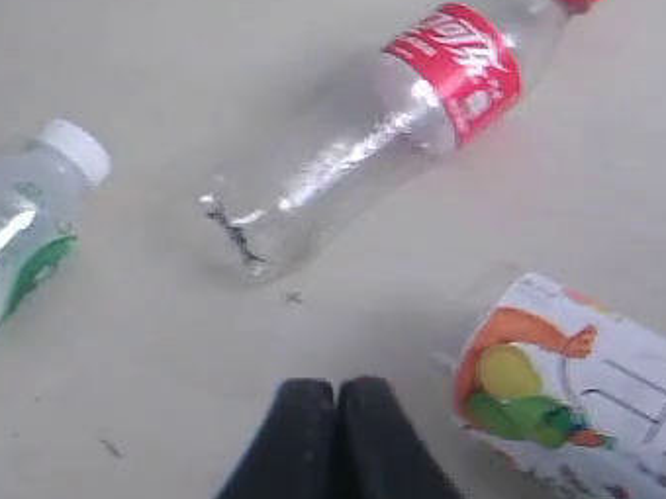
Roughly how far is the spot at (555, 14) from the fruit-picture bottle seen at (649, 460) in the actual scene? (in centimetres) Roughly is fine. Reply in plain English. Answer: In the real scene, the spot at (555, 14) and the fruit-picture bottle seen at (649, 460) are separated by 25 cm, point to point.
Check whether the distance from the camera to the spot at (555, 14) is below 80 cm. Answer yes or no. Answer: yes
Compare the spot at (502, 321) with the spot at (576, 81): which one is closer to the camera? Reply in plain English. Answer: Of the spot at (576, 81) and the spot at (502, 321), the one nearer the lens is the spot at (502, 321).
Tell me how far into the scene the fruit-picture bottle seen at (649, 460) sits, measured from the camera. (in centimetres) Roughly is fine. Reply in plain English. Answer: The fruit-picture bottle seen at (649, 460) lies at roughly 32 cm from the camera.
